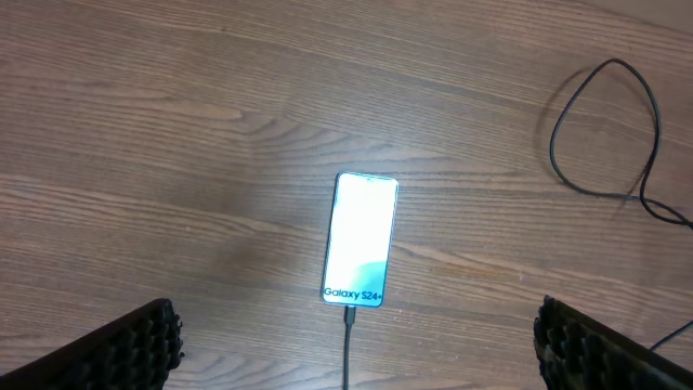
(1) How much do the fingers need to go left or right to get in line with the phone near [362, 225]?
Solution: 18 millimetres right.
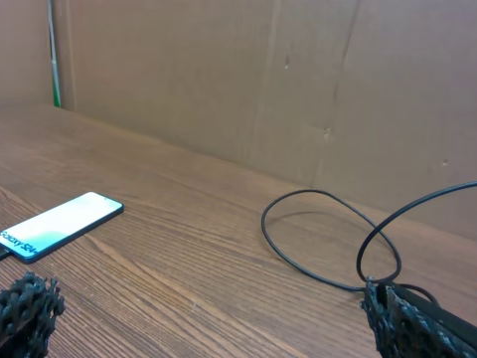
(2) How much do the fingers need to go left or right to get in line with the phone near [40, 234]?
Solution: 225 millimetres left.
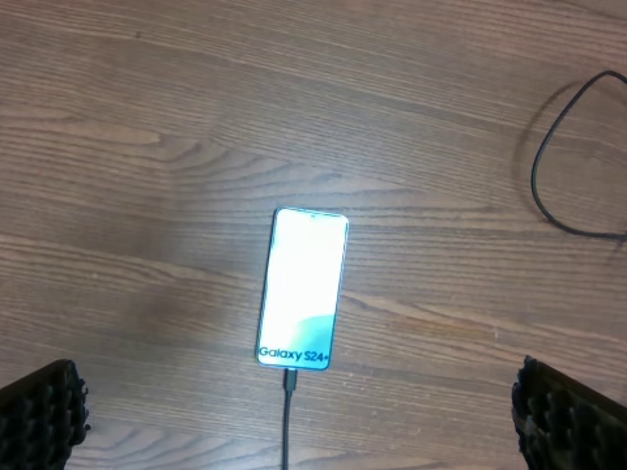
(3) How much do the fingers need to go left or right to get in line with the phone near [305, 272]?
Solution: 18 millimetres right.
